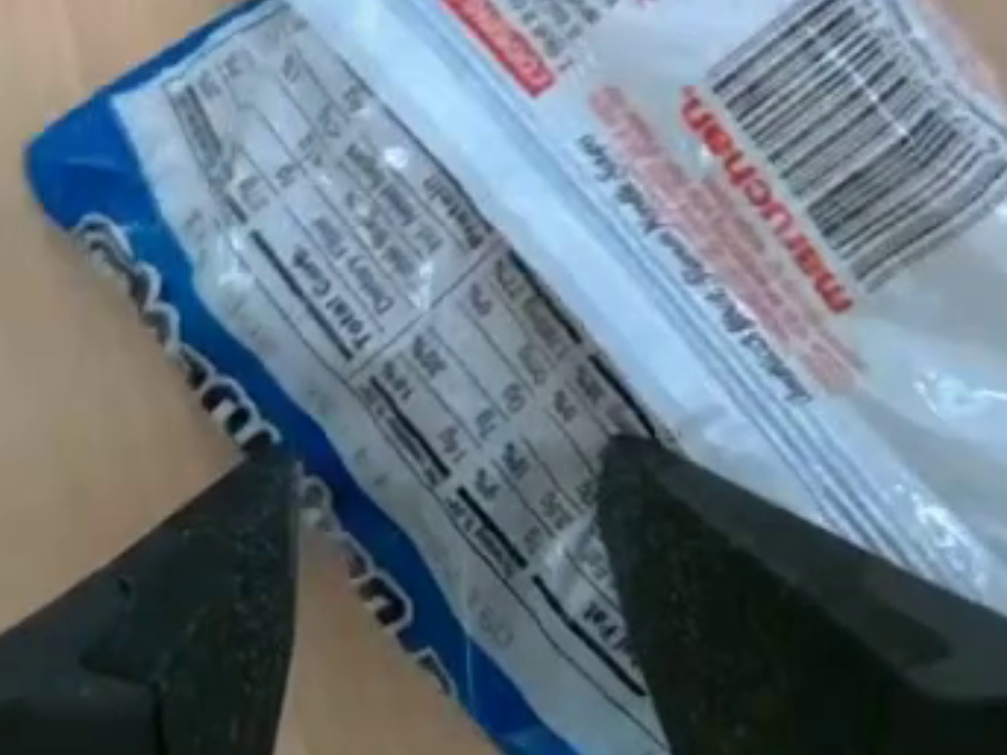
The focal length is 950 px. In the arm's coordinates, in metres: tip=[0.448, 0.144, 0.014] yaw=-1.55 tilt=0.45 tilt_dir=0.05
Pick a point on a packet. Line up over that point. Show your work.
Packet: at (923, 336)
Going straight down, the gripper lands at: (457, 489)
Error right in the picture ≈ 0.052 m
Error up in the picture ≈ 0.018 m
Picture right, in the arm's axes = (cos(yaw), sin(yaw)) = (cos(-1.55), sin(-1.55)) = (0.021, -1.000)
Picture up, in the arm's axes = (-sin(yaw), cos(yaw)) = (1.000, 0.021)
Move = error right × picture right + error up × picture up = 0.052 × (0.021, -1.000) + 0.018 × (1.000, 0.021) = (0.019, -0.052) m
Goal = tip + move = (0.448, 0.144) + (0.019, -0.052) = (0.467, 0.092) m
Length of the move = √(0.019² + (-0.052)²) = 0.055 m
Lined up to begin with (within 0.02 m)? 0.055 ≥ 0.02, so no
